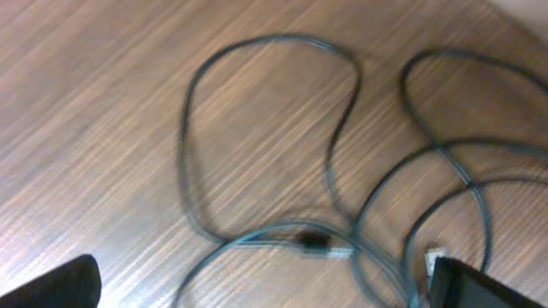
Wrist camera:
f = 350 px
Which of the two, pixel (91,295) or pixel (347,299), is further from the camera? Pixel (347,299).
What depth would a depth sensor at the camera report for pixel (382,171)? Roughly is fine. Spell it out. Twenty-one centimetres.
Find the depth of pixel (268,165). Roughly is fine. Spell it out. Twenty-two centimetres.
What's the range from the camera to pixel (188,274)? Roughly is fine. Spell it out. Twenty-two centimetres.
